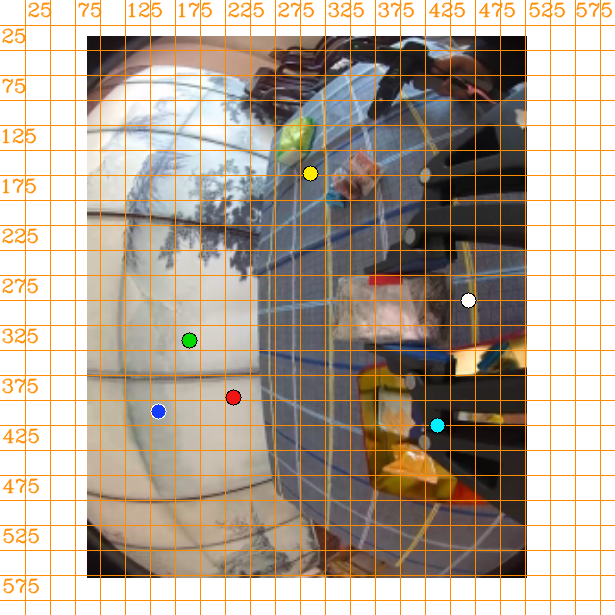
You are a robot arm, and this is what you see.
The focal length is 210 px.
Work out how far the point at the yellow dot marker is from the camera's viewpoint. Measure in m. 0.418 metres.
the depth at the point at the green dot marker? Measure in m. 0.559 metres.
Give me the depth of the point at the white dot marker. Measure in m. 0.183 metres.
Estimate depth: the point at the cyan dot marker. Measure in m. 0.063 metres.
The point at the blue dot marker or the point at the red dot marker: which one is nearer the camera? The point at the blue dot marker.
